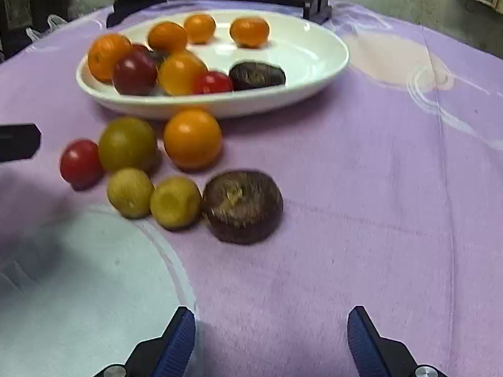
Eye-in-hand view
If this photo were flipped upside down, would the wrinkled dark-brown round fruit @ column 243, row 204 appear below the large orange @ column 108, row 48?
no
To centre the dark fruit @ column 136, row 71, which direction would be counterproductive to pan, left or right?
right
If this photo were printed on thin paper and viewed through the back against a light, would the wrinkled dark-brown round fruit @ column 243, row 204 appear to the left or right of the dark fruit @ column 136, row 71?
left
Suppose two copies of the large orange @ column 108, row 48 slid sideways at the same speed in opposite directions. Which way, right or left, is the one that exits the photo last going?
right
